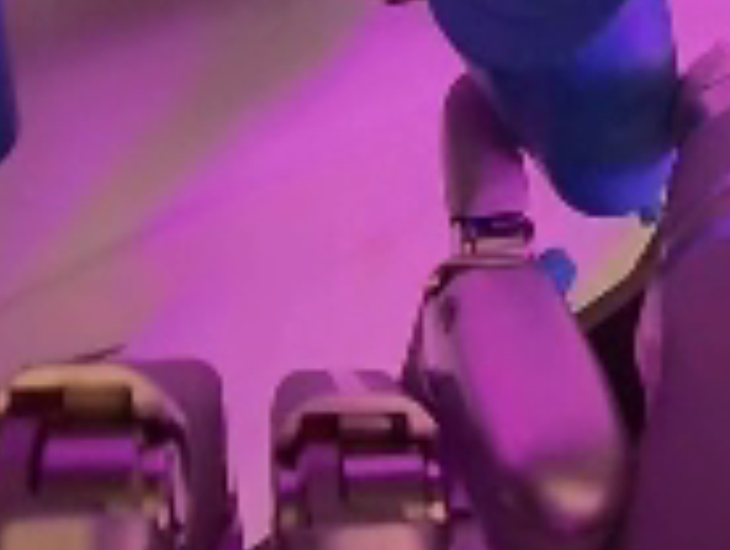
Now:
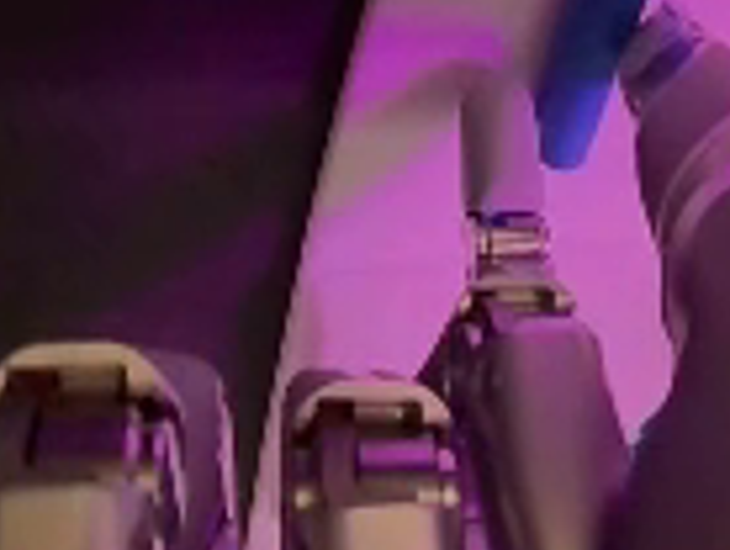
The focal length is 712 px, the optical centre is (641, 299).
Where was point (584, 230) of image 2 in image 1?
[200, 176]
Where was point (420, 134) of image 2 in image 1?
out of view
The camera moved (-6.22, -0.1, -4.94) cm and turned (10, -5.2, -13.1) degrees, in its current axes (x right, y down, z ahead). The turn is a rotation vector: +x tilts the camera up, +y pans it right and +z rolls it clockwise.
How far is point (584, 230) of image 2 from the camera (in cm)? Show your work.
Same point in image 1: (200, 176)
Lens distortion: too large to triangulate
Estimated depth ≈ 19.7 cm
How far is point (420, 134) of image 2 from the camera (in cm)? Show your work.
Same point in image 1: out of view, so can't triangulate
Estimated depth ≈ 13.9 cm
